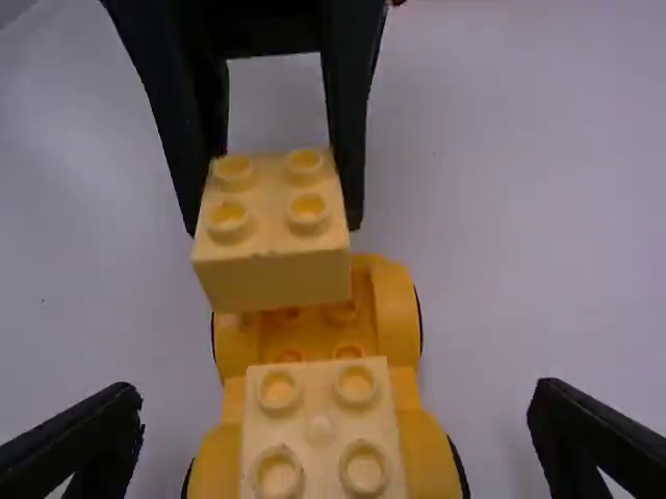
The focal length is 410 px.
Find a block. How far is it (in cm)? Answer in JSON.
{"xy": [272, 238], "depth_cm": 8.7}
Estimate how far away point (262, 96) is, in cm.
25.7
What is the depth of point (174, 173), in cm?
9.9
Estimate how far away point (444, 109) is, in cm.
24.2
